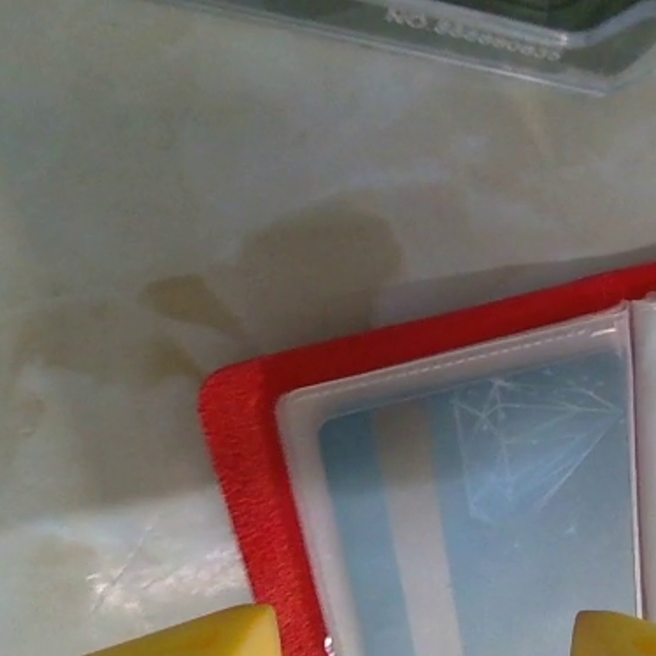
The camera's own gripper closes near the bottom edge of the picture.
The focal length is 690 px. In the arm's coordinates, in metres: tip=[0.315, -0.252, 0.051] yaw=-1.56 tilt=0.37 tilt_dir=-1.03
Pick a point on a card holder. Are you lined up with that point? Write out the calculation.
Card holder: pixel (248, 493)
Going straight down, the gripper lands at: (380, 560)
Gap right in the picture ~ -0.021 m
Gap up in the picture ~ 0.012 m
Picture right, in the arm's axes = (cos(yaw), sin(yaw)) = (cos(-1.56), sin(-1.56)) = (0.011, -1.000)
Picture up, in the arm's axes = (-sin(yaw), cos(yaw)) = (1.000, 0.011)
Move = gap right * picture right + gap up * picture up = -0.021 * (0.011, -1.000) + 0.012 * (1.000, 0.011) = (0.012, 0.021) m
New position = tip + move = (0.315, -0.252) + (0.012, 0.021) = (0.327, -0.231) m
Length of the move = sqrt(0.012**2 + 0.021**2) = 0.024 m
Lined up (within 0.02 m)? 0.024 >= 0.02, so no
